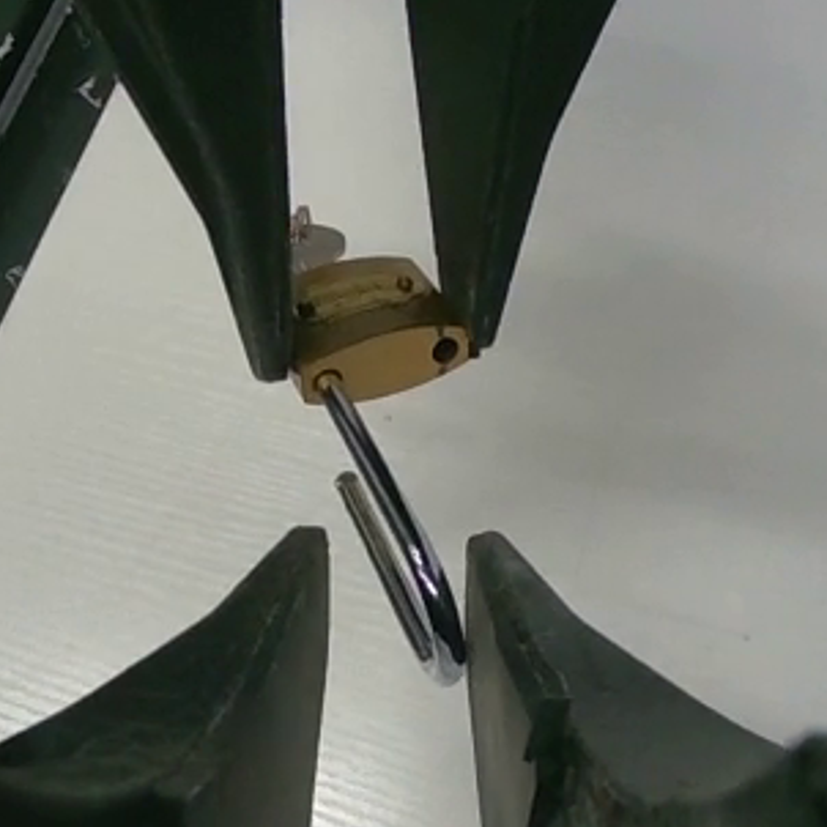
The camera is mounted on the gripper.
gripper aperture needed for the brass padlock?
Roughly 1.1 in.
How far is the brass padlock from where the picture was taken?
That's 6.9 in.
